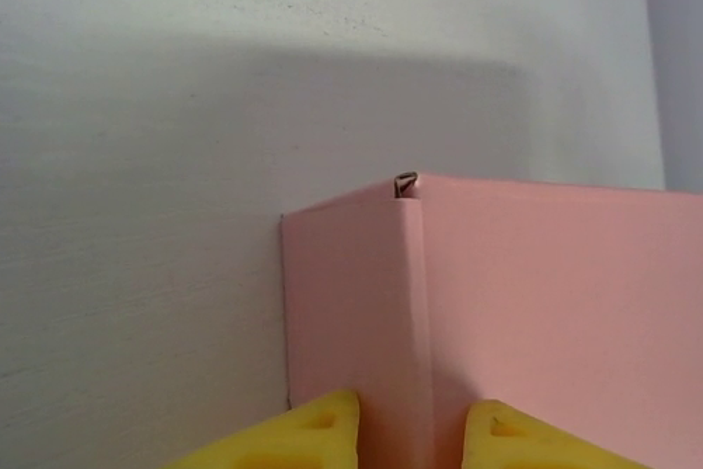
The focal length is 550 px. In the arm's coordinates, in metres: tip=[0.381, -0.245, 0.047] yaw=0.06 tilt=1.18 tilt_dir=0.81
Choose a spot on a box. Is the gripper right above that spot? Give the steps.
Box: at (577, 334)
Going straight down, the gripper lands at: (289, 415)
Offset right in the image ~ 0.019 m
Offset up in the image ~ 0.016 m
Image right, in the arm's axes = (cos(yaw), sin(yaw)) = (cos(0.06), sin(0.06)) = (0.998, 0.060)
Image up, in the arm's axes = (-sin(yaw), cos(yaw)) = (-0.060, 0.998)
Move = offset right * image right + offset up * image up = 0.019 * (0.998, 0.060) + 0.016 * (-0.060, 0.998) = (0.018, 0.017) m
Target = tip + move = (0.381, -0.245) + (0.018, 0.017) = (0.399, -0.228) m
Distance to move = sqrt(0.018**2 + 0.017**2) = 0.025 m
Lined up (within 0.02 m)? 0.025 >= 0.02, so no
